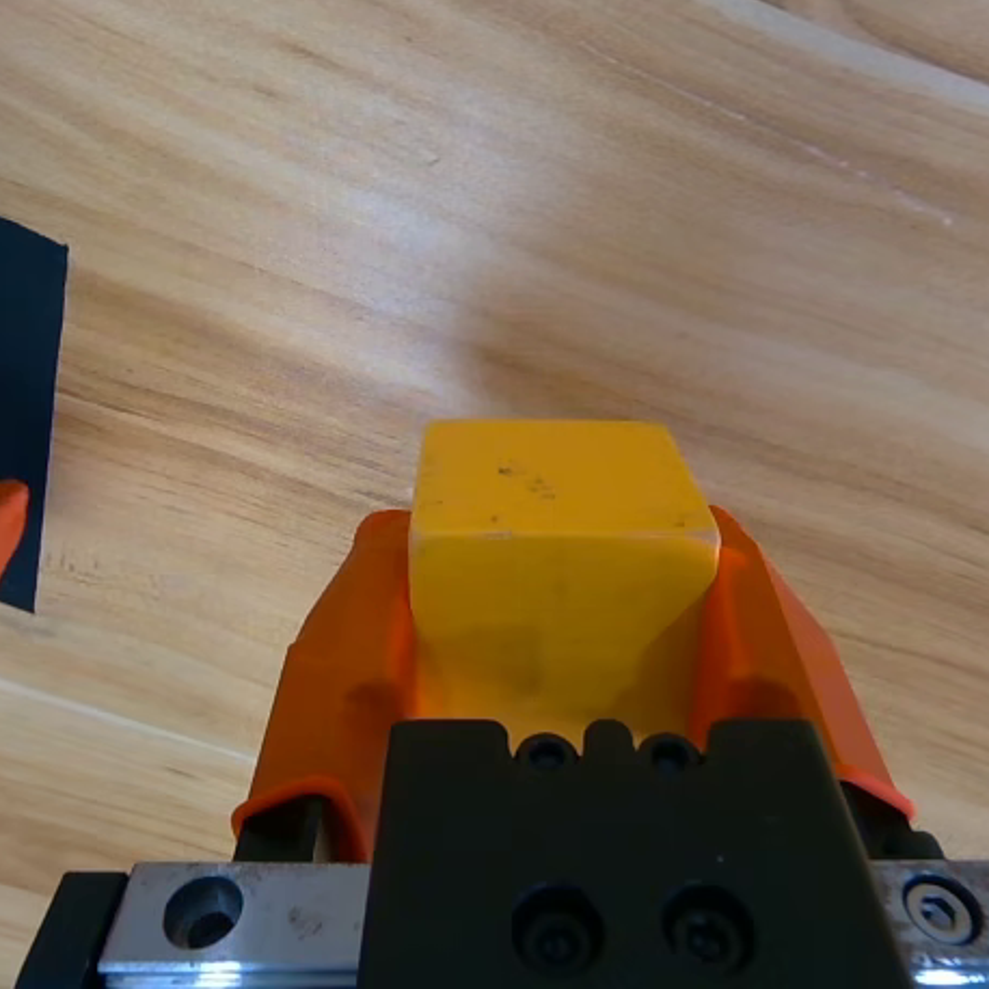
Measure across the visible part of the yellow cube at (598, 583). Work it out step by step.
Actual size ≈ 4.2 cm
Endpoints: (409, 583), (711, 583)
Size in the image = 711 - 409 = 302 px
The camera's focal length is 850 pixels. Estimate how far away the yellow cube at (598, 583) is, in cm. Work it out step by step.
Depth = focal length · actual size / size in the image = 850 · 4.2 / 302 = 11.8 cm
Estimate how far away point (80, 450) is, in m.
0.200
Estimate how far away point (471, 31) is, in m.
0.154
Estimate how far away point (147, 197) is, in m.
0.172
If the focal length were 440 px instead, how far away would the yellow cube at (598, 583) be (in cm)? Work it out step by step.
Depth = focal length · actual size / size in the image = 440 · 4.2 / 302 = 6.1 cm
